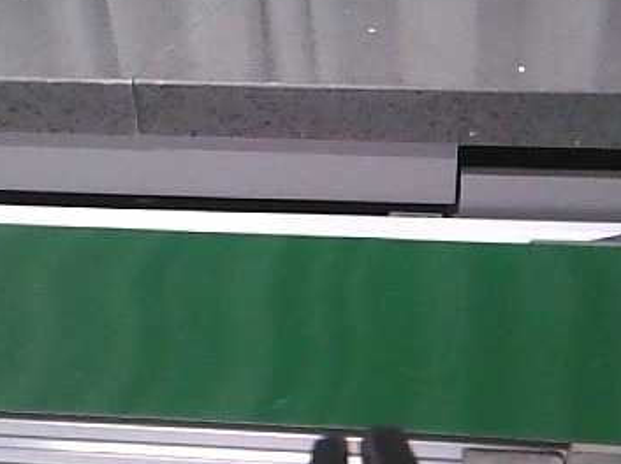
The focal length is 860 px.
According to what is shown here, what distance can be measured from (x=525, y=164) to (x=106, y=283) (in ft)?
1.04

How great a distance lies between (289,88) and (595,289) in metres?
0.28

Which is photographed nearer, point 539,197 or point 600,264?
point 600,264

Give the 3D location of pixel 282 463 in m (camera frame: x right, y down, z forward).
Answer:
(-0.010, 0.081, 0.301)

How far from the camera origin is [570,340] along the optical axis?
334 millimetres

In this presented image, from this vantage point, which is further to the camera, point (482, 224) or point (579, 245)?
point (482, 224)

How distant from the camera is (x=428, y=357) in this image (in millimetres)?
329

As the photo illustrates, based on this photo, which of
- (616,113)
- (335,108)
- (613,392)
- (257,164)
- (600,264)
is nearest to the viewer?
(613,392)

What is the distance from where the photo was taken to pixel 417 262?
0.40 meters

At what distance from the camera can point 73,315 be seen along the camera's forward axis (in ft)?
1.22

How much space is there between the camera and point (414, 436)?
0.952 ft

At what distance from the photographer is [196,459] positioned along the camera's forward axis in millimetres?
307

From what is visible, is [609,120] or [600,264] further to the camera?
[609,120]

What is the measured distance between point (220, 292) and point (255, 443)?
0.326 ft

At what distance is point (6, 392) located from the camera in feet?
1.07

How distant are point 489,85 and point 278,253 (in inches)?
9.12

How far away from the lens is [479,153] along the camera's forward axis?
59.2 centimetres

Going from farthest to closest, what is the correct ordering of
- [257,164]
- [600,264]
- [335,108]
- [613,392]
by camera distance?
[257,164], [335,108], [600,264], [613,392]

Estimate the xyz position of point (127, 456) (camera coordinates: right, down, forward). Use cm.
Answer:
(-6.5, 8.1, 31.2)

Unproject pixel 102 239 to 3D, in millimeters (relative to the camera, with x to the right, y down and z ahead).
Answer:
(-103, 4, 439)

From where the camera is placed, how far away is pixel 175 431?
30.4 centimetres

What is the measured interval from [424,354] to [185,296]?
11.4 cm

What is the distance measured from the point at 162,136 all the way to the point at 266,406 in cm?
34.5
